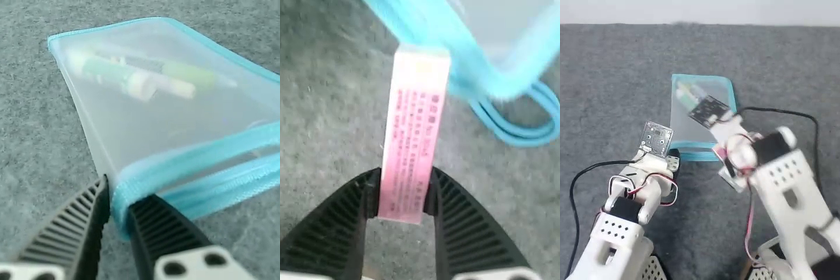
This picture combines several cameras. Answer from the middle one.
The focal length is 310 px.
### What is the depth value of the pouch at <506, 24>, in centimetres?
The camera is 21cm from the pouch at <506, 24>.

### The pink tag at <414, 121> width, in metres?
Best guess: 0.02m.

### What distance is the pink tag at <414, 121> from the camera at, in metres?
It's roughly 0.11m from the lens.

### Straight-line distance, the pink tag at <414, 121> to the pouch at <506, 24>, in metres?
Roughly 0.13m in a straight line.

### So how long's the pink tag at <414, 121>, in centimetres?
It's about 7cm long.

